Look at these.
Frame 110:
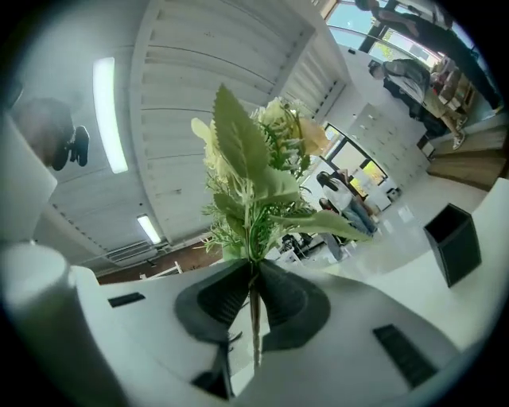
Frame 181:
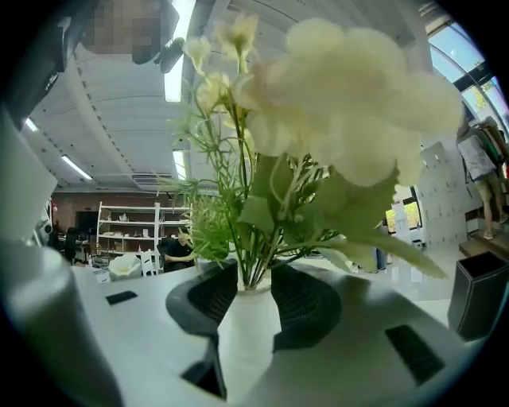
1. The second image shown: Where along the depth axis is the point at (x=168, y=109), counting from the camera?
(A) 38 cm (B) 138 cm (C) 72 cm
B
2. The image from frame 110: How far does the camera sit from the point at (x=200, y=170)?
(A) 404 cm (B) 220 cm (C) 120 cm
B
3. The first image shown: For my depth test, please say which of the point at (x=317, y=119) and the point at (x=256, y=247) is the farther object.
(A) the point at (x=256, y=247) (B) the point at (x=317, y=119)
B
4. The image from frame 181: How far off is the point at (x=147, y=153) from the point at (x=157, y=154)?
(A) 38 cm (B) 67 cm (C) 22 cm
C
